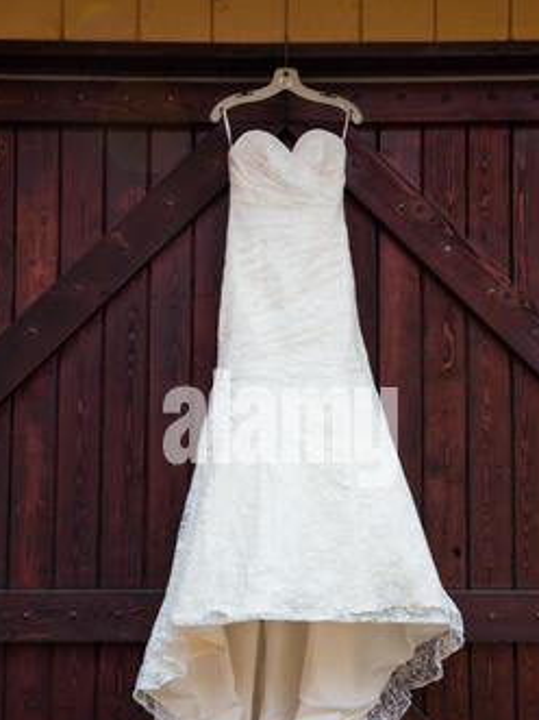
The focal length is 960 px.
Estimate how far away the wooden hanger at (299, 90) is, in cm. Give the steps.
Edge pixels: (209, 114), (363, 117)
Physical span ≈ 39.3 cm
Span in the image = √((363 - 209)² + (117 - 114)²) = 154 px
Distance from the camera = focal length × physical span / span in the image = 960 × 39.3 / 154 = 245.0 cm
